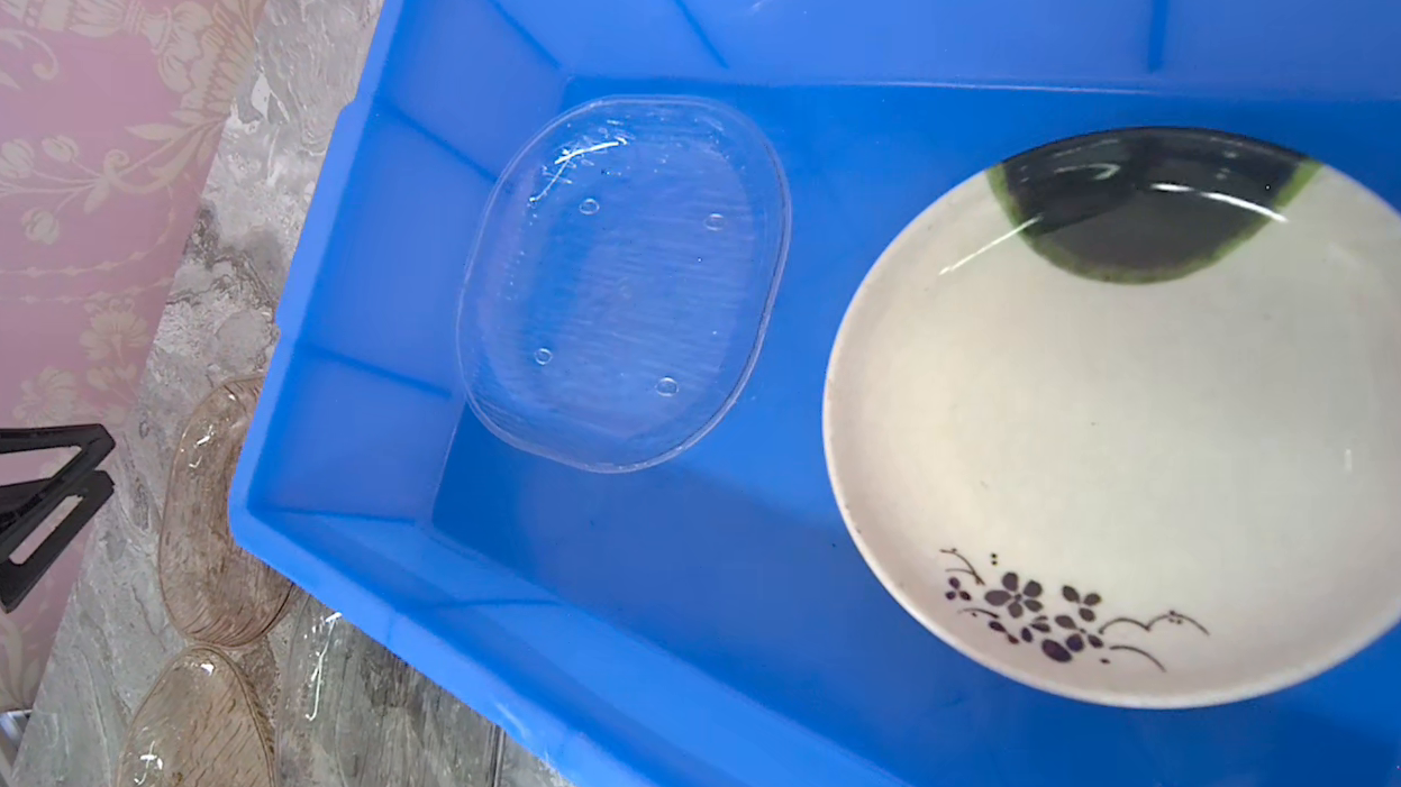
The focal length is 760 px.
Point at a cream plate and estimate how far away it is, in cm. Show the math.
Location: (1156, 393)
Edge pixels: (1158, 129), (1158, 706)
Apparent size = 706 - 129 = 577 px
Actual size: about 14.7 cm
Distance = focal length * actual size / apparent size = 760 * 14.7 / 577 = 19.4 cm
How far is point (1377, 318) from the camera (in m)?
0.19
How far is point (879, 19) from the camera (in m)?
0.24
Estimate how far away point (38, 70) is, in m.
0.52
